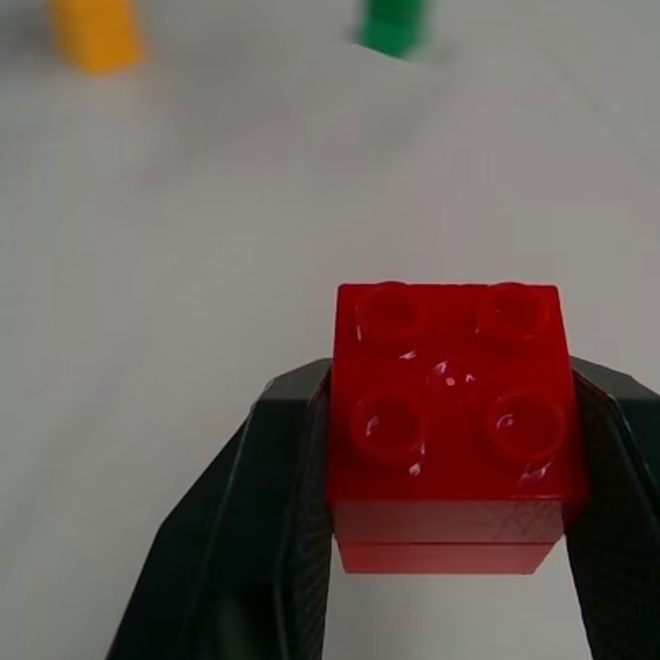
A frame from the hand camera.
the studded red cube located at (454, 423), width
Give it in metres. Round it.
about 0.03 metres
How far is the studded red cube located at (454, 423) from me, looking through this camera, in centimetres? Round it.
about 8 centimetres
